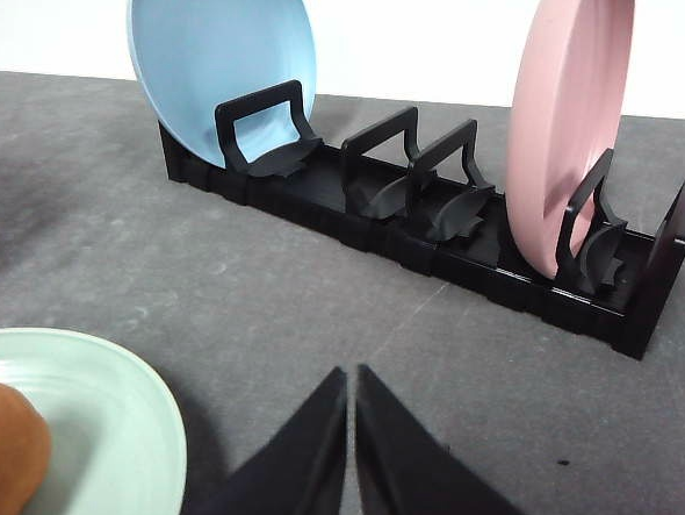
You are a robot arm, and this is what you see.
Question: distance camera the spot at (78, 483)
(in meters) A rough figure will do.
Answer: Its depth is about 0.23m.

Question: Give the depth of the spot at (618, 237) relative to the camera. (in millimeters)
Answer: The depth is 372mm.

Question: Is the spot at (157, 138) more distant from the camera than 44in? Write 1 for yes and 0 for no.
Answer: 0

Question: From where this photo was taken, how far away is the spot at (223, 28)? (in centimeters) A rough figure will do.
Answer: The spot at (223, 28) sits about 46cm away.

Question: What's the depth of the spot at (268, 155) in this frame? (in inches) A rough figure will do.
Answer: Roughly 19in.

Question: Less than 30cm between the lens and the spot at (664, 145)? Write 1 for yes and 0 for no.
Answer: 0

